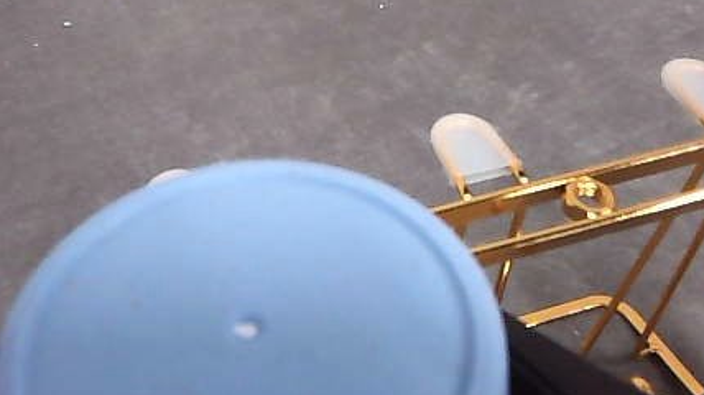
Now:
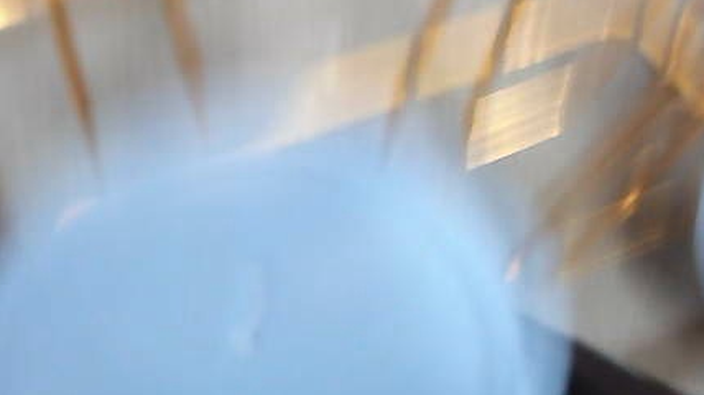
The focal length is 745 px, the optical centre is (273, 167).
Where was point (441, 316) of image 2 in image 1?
moved
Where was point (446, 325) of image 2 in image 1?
moved
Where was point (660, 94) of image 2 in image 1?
[638, 368]
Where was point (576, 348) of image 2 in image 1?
on the gripper
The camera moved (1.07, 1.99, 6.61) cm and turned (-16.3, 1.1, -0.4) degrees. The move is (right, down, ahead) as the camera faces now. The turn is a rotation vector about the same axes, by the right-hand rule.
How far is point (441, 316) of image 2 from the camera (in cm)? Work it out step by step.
Same point in image 1: it moved, so can't triangulate
Estimated depth ≈ 8.0 cm
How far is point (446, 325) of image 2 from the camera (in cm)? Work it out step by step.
Same point in image 1: it moved, so can't triangulate
Estimated depth ≈ 7.9 cm
